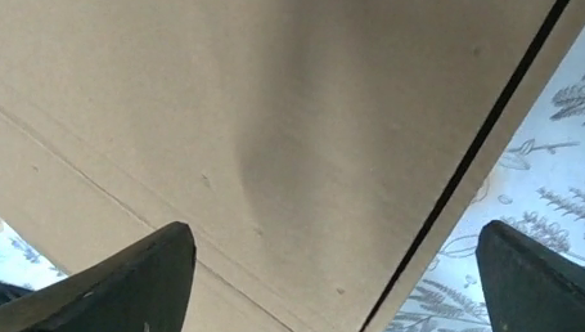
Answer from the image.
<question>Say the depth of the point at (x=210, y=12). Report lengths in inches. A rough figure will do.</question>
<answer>6 inches</answer>
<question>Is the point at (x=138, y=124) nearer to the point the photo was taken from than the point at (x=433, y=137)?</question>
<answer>no</answer>
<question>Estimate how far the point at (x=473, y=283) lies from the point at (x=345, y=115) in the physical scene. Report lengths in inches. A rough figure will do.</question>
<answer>4 inches</answer>
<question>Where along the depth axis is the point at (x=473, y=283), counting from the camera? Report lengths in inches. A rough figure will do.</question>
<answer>9 inches</answer>
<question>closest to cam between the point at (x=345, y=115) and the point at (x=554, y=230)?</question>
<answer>the point at (x=345, y=115)</answer>
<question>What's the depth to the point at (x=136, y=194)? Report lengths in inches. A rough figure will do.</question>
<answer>8 inches</answer>
